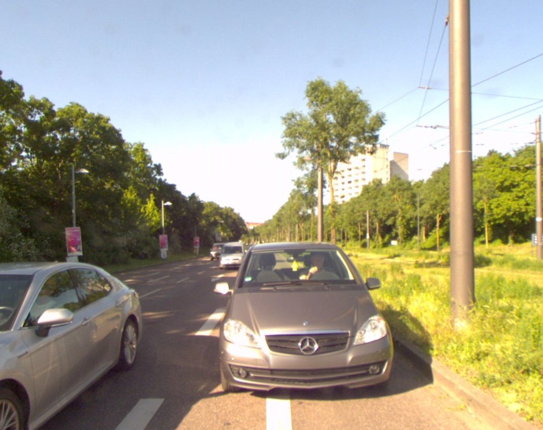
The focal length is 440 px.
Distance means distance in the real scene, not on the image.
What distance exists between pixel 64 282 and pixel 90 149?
2656 centimetres

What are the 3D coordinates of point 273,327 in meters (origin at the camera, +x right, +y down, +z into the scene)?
(0.01, 1.13, 4.29)

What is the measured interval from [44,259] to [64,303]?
1036 inches

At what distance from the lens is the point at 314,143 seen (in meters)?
18.0

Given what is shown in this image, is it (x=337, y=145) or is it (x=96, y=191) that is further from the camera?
(x=96, y=191)

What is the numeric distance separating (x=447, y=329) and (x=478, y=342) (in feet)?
2.58

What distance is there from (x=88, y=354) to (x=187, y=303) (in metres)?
8.80

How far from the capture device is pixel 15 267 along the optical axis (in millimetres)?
21548

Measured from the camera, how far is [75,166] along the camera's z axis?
2856 centimetres

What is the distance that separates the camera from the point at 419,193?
4093 centimetres

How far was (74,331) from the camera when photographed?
411cm

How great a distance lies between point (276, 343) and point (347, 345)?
67 centimetres

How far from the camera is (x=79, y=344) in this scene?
4120 millimetres

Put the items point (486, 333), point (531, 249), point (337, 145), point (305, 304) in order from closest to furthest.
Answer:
point (305, 304) < point (486, 333) < point (337, 145) < point (531, 249)

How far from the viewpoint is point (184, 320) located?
9.83 metres

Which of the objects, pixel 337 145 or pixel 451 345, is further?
pixel 337 145

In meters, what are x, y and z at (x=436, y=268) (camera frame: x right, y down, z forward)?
(8.47, 2.83, 23.02)

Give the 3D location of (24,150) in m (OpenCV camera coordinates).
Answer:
(-18.14, -4.65, 31.88)

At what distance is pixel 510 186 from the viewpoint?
52.0 metres

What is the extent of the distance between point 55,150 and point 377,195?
42647 mm

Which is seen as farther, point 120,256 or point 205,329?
point 120,256

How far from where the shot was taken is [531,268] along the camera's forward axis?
19749 mm

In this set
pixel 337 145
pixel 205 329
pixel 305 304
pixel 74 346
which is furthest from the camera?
pixel 337 145
